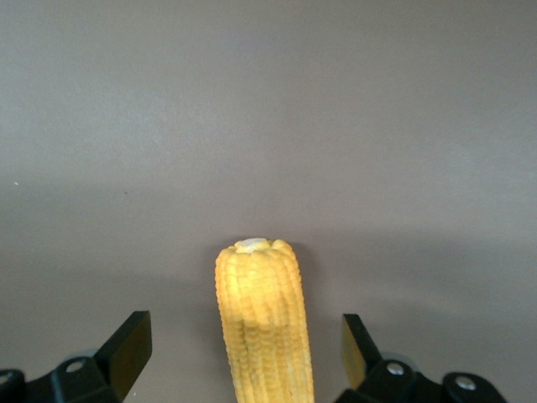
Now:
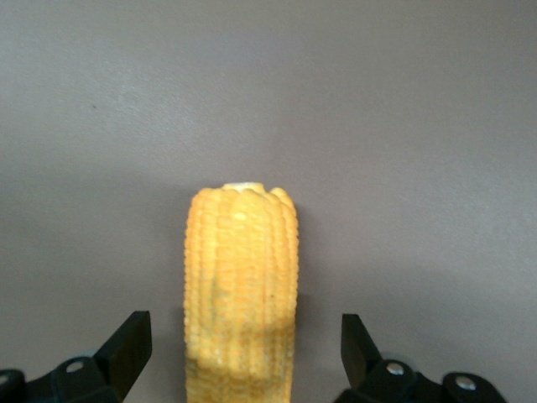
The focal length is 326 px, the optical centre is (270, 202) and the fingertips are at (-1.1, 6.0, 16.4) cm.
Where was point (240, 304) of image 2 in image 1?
[264, 335]
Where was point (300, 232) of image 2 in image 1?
[301, 268]
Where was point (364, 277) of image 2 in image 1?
[358, 290]
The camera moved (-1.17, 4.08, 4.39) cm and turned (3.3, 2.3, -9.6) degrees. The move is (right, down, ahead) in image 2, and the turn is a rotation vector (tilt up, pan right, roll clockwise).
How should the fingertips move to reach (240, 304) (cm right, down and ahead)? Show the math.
In image 1: (264, 335)
Lens distortion: small
Without the rotation = (264, 335) rotated by (-3.3, -2.3, 9.6) degrees = (226, 354)
Parallax in y = 354 − 304 = 50 px
Pixels from centre = 354 − 202 = 152 px
Depth = (focal length × move down − pixels from centre × move ahead) ÷ parallax = (326 × 4.08 − 152 × 4.39) ÷ 50 = (1330.08 − 667.28) ÷ 50 = 662.8 ÷ 50 = 13.3 cm
Right of the camera = (x − centre x) × depth ÷ focal length = (240 − 270) × 13.3 ÷ 326 = -1.2 cm
Down from the camera = (y − centre y) × depth ÷ focal length = (304 − 202) × 13.3 ÷ 326 = 4.2 cm
Offset = (right, down, depth) − fingertips = (-1.2, 4.2, 13.3) − (-1.1, 6.0, 16.4) = (-0.1, -1.8, -3.1) cm
Would closing now pinch that exact spot? no
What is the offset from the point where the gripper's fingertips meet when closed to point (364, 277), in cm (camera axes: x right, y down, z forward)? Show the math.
In image 1: (358, 290)
Lens distortion: small
Without the rotation = (358, 290) rotated by (-3.3, -2.3, 9.6) degrees = (328, 322)
Parallax in y = 322 − 277 = 45 px
Pixels from centre = 322 − 202 = 120 px
Depth = (focal length × move down − pixels from centre × move ahead) ÷ parallax = (326 × 4.08 − 120 × 4.39) ÷ 45 = (1330.08 − 526.8) ÷ 45 = 803.28 ÷ 45 = 17.9 cm
Right of the camera = (x − centre x) × depth ÷ focal length = (364 − 270) × 17.9 ÷ 326 = 5.2 cm
Down from the camera = (y − centre y) × depth ÷ focal length = (277 − 202) × 17.9 ÷ 326 = 4.1 cm
Offset = (right, down, depth) − fingertips = (5.2, 4.1, 17.9) − (-1.1, 6.0, 16.4) = (6.3, -1.9, 1.5) cm
Would closing now pinch that exact spot? no
